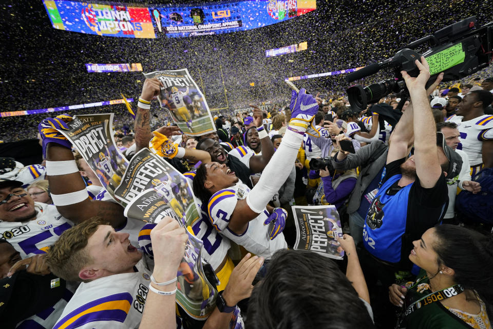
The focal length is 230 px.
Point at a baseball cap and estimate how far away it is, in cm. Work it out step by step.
Location: (450, 157)
Edge pixels: (439, 132), (457, 175)
Span in the image = sqrt((457 - 439)^2 + (175 - 132)^2) = 47 px
Actual span: about 22.1 cm
Depth = focal length * actual span / span in the image = 230 * 22.1 / 47 = 108.1 cm
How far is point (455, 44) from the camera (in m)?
0.940
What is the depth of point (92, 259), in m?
0.722
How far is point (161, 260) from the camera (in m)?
0.566
